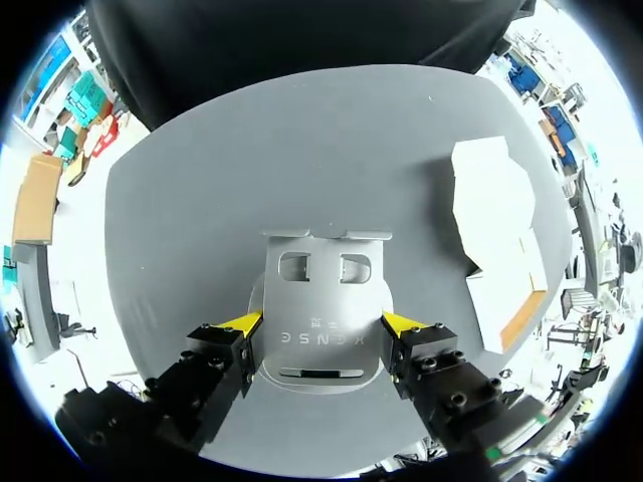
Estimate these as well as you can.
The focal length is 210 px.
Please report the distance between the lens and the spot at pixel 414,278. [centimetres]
About 25.5 centimetres from the camera.
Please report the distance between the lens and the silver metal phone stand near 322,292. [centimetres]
About 9.4 centimetres from the camera.
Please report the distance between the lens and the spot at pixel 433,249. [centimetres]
About 26.5 centimetres from the camera.
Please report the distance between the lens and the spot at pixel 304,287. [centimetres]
About 9.5 centimetres from the camera.
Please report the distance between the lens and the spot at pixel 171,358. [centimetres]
About 20.2 centimetres from the camera.
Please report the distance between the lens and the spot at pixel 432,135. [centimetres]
About 30.8 centimetres from the camera.
